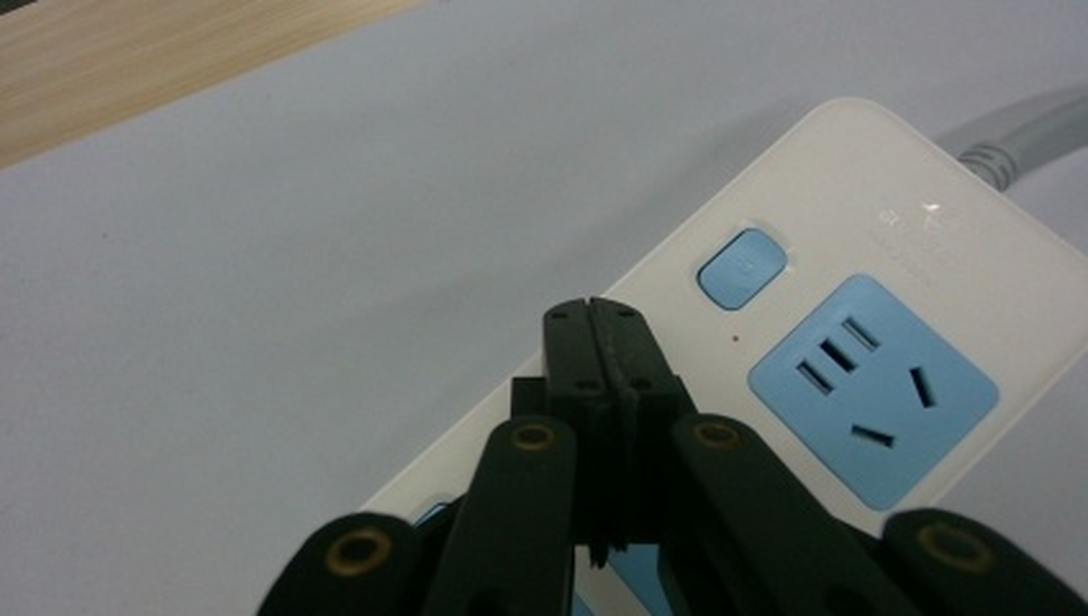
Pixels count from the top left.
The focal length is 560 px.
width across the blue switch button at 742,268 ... 0.01 m
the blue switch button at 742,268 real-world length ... 0.02 m
